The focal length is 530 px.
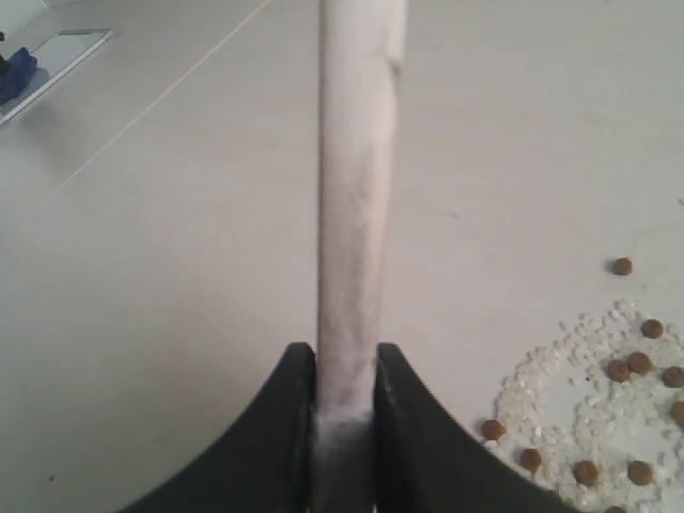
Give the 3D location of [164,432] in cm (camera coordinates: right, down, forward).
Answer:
(-9.5, 10.6, 28.8)

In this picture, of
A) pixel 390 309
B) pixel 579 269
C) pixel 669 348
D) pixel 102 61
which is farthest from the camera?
pixel 102 61

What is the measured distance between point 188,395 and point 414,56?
309mm

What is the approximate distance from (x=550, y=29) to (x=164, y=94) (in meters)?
0.452

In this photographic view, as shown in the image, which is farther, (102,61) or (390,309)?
(102,61)

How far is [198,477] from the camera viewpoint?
6.8cm

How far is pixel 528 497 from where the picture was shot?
0.211 feet

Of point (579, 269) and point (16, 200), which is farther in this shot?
point (16, 200)

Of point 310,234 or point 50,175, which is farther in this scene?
point 50,175

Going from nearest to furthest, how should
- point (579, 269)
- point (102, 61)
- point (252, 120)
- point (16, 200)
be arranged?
point (579, 269), point (252, 120), point (16, 200), point (102, 61)

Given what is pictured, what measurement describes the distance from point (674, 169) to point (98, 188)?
1.636 feet

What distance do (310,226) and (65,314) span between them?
215 mm

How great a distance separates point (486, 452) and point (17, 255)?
1.846ft

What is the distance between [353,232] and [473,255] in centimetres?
20.5

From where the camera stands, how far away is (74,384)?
0.350m

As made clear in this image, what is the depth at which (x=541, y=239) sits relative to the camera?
0.258 m

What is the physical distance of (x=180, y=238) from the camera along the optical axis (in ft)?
1.344

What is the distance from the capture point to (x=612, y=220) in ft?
0.813

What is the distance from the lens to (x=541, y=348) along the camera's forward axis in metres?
0.222

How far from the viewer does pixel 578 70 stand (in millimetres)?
330

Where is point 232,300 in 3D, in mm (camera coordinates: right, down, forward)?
(-68, 41, 333)

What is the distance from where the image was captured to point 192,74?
0.641 m

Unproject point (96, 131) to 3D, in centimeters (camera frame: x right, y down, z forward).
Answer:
(-30.4, -13.0, 66.2)
